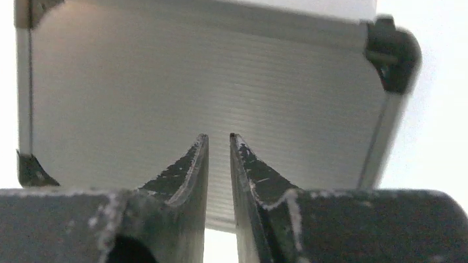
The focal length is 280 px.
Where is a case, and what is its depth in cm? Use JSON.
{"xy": [155, 66], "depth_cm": 22.9}
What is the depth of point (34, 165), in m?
0.263
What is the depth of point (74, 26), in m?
0.227
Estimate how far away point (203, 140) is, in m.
0.128
